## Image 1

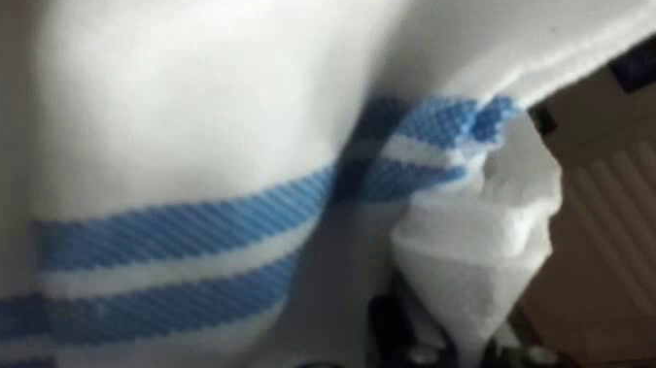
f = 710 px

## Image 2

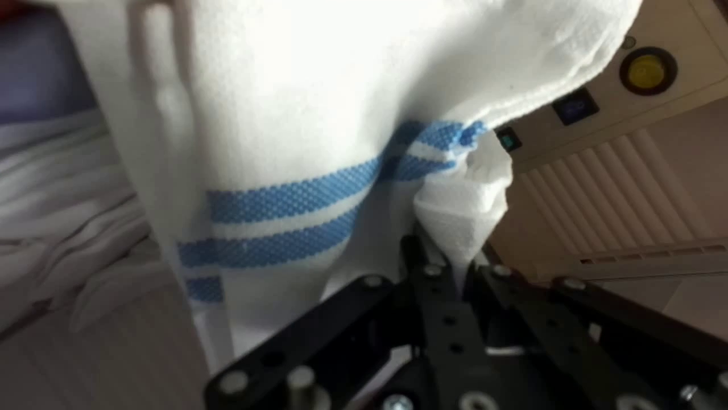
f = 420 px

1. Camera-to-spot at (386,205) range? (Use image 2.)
~15.2 cm
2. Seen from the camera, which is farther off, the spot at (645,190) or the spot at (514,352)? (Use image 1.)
the spot at (645,190)
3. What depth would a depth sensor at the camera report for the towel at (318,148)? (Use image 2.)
~11.4 cm
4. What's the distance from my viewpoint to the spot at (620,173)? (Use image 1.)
~30.6 cm
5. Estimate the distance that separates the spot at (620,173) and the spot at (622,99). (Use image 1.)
~6.7 cm
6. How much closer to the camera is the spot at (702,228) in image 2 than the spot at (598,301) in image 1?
10.2 cm
